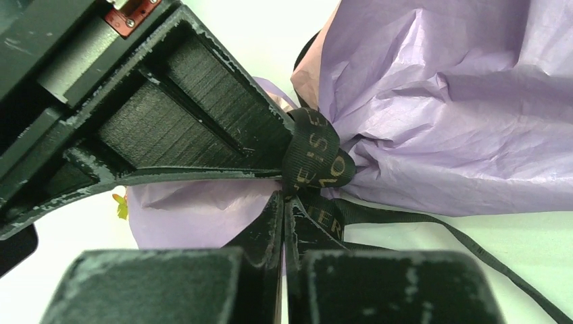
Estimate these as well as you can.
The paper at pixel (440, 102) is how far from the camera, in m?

0.136 m

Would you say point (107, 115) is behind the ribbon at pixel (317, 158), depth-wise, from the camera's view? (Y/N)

N

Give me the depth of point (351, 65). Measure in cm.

17.3 cm

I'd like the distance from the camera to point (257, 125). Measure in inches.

4.5 in

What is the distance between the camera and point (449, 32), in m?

0.136 m

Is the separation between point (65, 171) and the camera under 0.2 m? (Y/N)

Y

